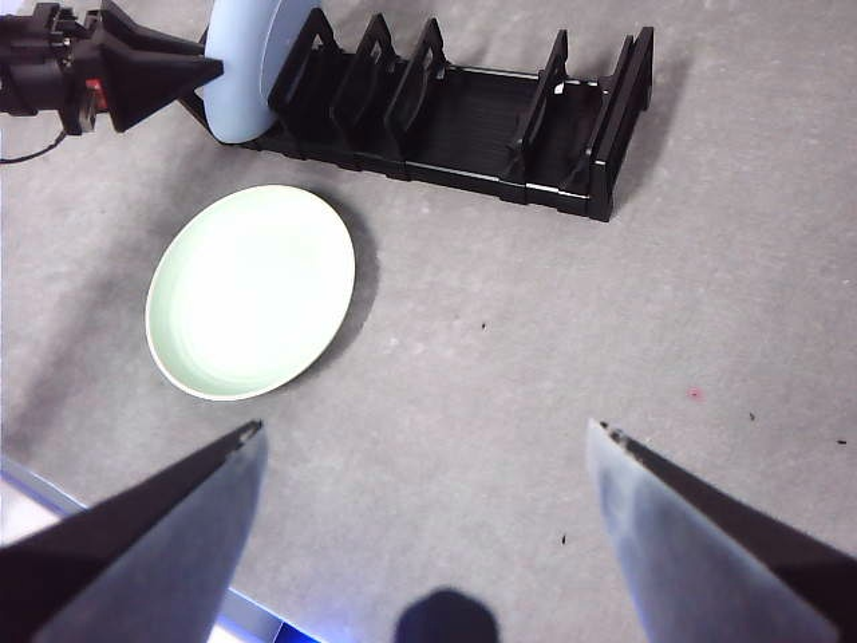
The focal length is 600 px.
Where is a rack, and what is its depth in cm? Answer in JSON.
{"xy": [468, 113], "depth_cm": 54.1}
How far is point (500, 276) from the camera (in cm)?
48.8
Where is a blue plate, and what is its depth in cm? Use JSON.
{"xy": [253, 62], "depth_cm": 47.2}
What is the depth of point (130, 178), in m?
0.644
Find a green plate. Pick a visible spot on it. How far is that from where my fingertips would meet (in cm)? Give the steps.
Where the fingertips would meet: at (438, 436), depth ≈ 13.4 cm
Green plate: at (251, 291), depth ≈ 55.1 cm
Forward = object depth - fingertip depth = 55.1 - 13.4 = 41.7 cm
Right of the fingertips ≈ -17.2 cm
Down from the fingertips ≈ -5.2 cm
Straight-line distance = √(forward² + right² + down²) = √(41.7² + (-17.2)² + (-5.2)²) = 45.4 cm
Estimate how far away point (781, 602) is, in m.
0.075
